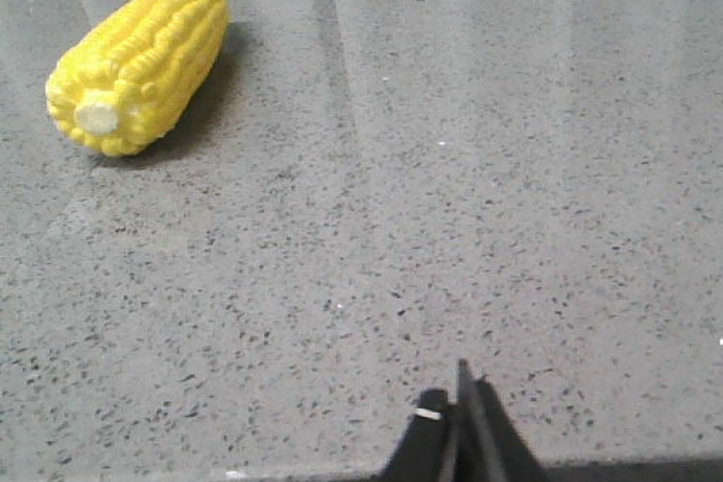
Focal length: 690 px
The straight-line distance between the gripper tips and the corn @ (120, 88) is 9.0in.
